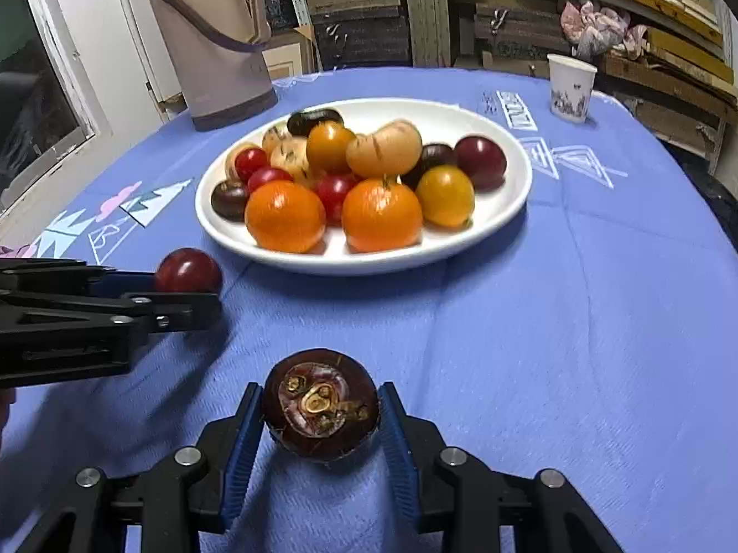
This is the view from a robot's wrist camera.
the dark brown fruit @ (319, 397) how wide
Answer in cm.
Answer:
Looks like 3.9 cm.
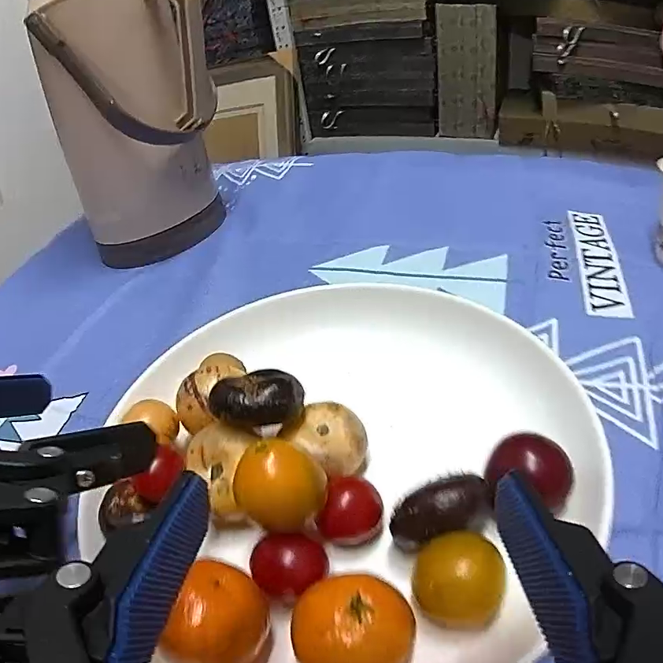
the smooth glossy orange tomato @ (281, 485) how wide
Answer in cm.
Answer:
Looks like 3.6 cm.
